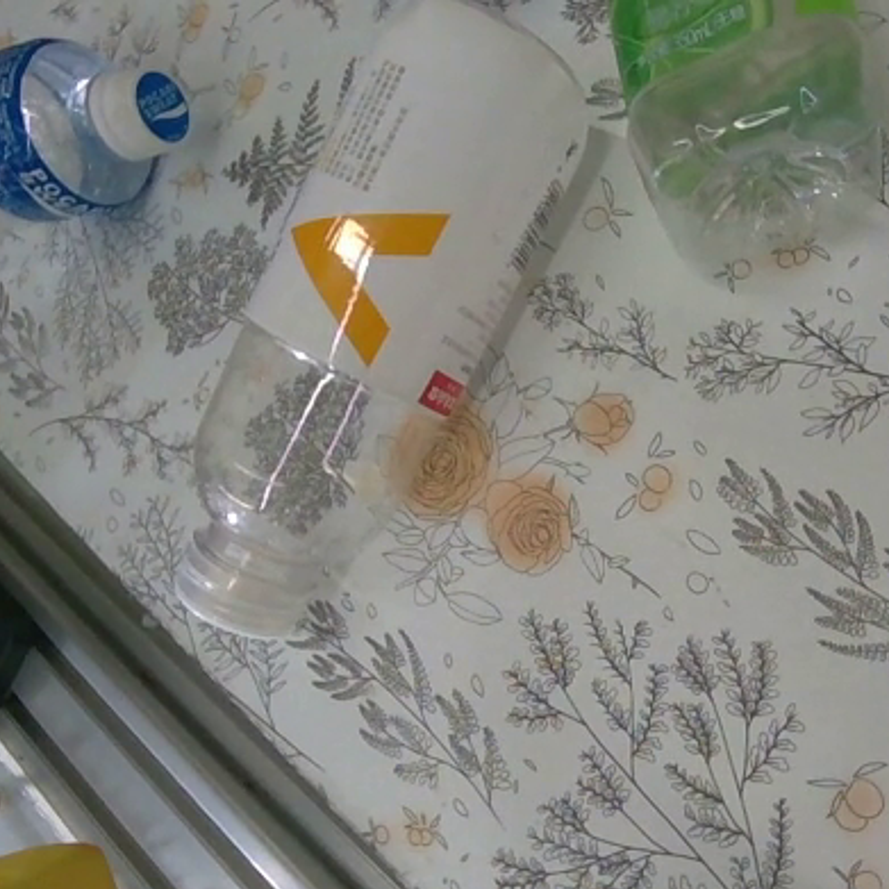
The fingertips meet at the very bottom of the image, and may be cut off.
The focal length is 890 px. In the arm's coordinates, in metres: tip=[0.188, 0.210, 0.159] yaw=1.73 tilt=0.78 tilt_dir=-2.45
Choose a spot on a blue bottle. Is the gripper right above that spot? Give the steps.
Blue bottle: at (7, 142)
Going straight down, the gripper lands at: (818, 793)
Offset right in the picture: about -0.265 m
Offset up in the picture: about 0.235 m
Picture right, in the arm's axes = (cos(yaw), sin(yaw)) = (cos(1.73), sin(1.73)) = (-0.159, 0.987)
Picture up, in the arm's axes = (-sin(yaw), cos(yaw)) = (-0.987, -0.159)
Move = offset right * picture right + offset up * picture up = -0.265 * (-0.159, 0.987) + 0.235 * (-0.987, -0.159) = (-0.190, -0.299) m
Goal = tip + move = (0.188, 0.210) + (-0.190, -0.299) = (-0.002, -0.089) m
Length of the move = sqrt((-0.190)^2 + (-0.299)^2) = 0.354 m
Lined up (within 0.02 m)? 0.354 >= 0.02, so no
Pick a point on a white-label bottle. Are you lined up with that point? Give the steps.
White-label bottle: at (401, 253)
Going straight down, the gripper lands at: (818, 793)
Offset right in the picture: about -0.083 m
Offset up in the picture: about 0.138 m
Picture right, in the arm's axes = (cos(yaw), sin(yaw)) = (cos(1.73), sin(1.73)) = (-0.159, 0.987)
Picture up, in the arm's axes = (-sin(yaw), cos(yaw)) = (-0.987, -0.159)
Move = offset right * picture right + offset up * picture up = -0.083 * (-0.159, 0.987) + 0.138 * (-0.987, -0.159) = (-0.123, -0.104) m
Goal = tip + move = (0.188, 0.210) + (-0.123, -0.104) = (0.065, 0.106) m
Length of the move = sqrt((-0.123)^2 + (-0.104)^2) = 0.161 m
Lined up (within 0.02 m)? 0.161 >= 0.02, so no
